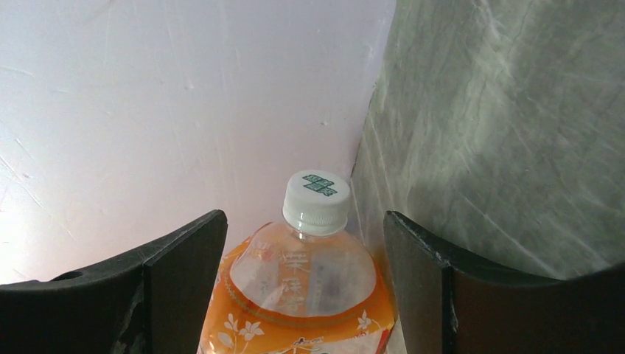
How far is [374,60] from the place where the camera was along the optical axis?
177 mm

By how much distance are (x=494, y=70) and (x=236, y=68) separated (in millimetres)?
124

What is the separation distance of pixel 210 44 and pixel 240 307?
5.00 inches

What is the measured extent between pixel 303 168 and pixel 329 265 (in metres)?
0.095

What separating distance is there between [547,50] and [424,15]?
64mm

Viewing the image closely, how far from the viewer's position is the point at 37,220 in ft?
0.744

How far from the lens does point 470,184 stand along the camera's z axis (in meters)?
0.110

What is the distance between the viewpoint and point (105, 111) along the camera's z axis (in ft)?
0.569

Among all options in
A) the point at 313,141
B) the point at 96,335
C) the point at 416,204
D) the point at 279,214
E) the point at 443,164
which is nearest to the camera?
the point at 96,335

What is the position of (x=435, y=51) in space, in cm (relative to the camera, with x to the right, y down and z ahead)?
(4.6, -4.8, 12.5)

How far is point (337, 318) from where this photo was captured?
155 millimetres

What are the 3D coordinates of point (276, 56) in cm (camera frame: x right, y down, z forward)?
(-2.2, -6.3, 16.8)

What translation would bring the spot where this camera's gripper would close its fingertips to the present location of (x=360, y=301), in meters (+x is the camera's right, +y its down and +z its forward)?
(0.027, 0.045, 0.012)

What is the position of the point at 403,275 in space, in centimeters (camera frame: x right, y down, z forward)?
(3.1, 3.6, 11.4)

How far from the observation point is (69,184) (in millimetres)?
207

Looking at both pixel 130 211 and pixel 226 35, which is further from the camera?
pixel 130 211

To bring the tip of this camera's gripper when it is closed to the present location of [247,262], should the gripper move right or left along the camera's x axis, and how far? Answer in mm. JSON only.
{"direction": "left", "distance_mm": 29}

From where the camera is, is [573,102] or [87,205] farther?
[87,205]

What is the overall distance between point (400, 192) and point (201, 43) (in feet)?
0.406

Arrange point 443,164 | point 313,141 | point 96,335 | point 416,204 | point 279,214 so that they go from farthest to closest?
point 279,214 → point 313,141 → point 416,204 → point 443,164 → point 96,335

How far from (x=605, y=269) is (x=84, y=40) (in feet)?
0.668

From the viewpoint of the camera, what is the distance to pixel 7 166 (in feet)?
0.617

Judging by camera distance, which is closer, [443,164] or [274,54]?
[443,164]

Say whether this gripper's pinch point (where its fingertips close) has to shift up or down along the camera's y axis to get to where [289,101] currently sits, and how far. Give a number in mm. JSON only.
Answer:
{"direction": "up", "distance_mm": 63}

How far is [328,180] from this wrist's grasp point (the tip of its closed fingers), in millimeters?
20

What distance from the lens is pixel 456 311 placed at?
71mm

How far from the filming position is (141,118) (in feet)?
0.593
